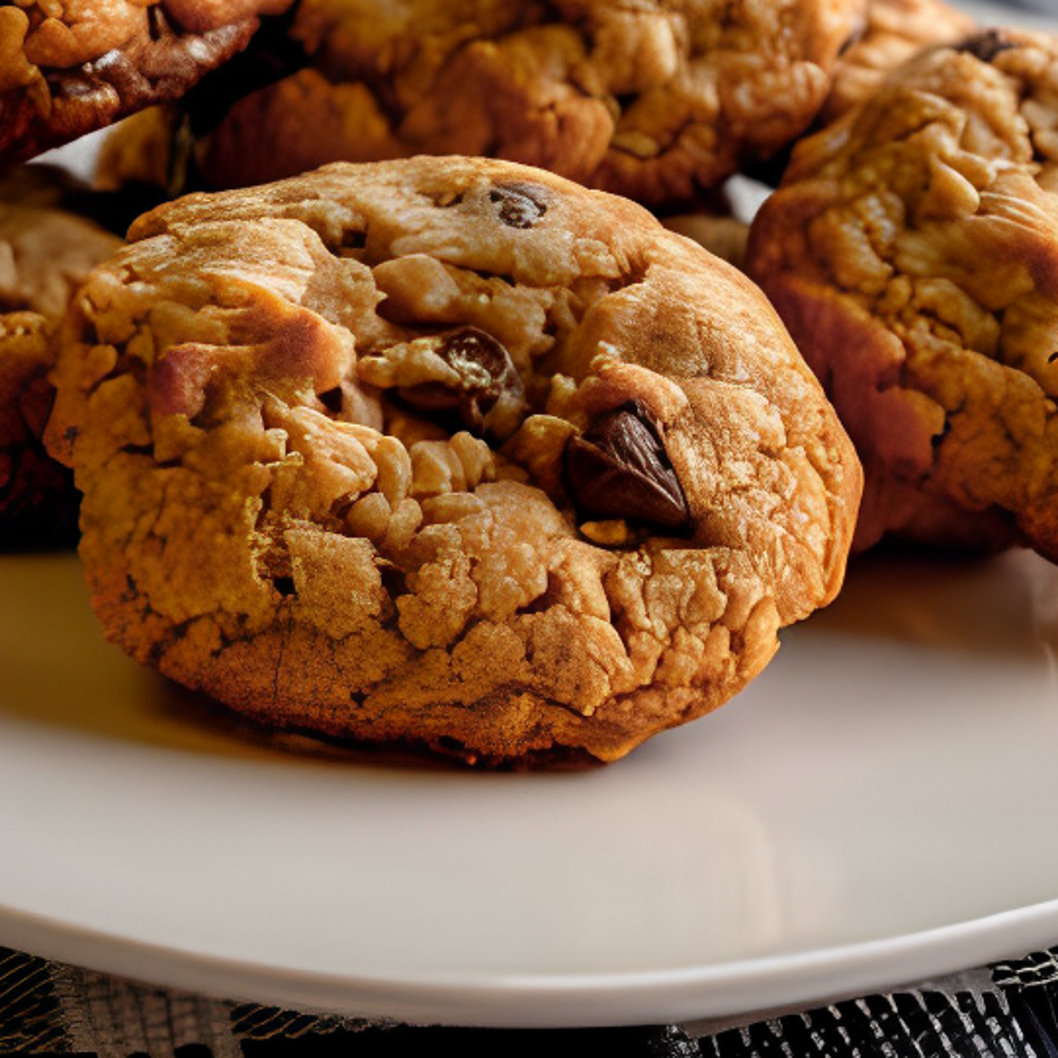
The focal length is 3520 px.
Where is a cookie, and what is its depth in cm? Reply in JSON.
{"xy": [446, 462], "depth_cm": 31.7}
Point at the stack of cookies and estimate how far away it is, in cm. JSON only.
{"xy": [485, 274], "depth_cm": 33.0}
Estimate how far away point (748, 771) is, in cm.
31.6
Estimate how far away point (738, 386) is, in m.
0.33
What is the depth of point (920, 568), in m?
0.35
